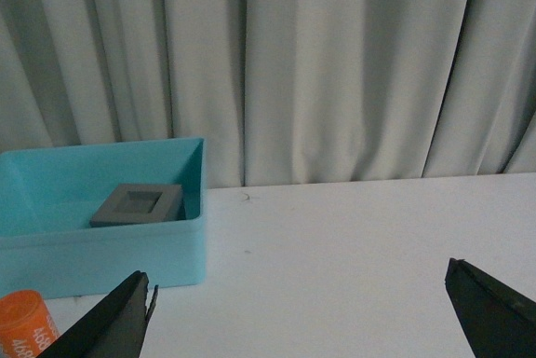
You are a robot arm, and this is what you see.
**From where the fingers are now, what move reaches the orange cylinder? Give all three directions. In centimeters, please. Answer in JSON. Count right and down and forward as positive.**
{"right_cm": -20.6, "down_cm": 18.3, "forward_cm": 13.8}

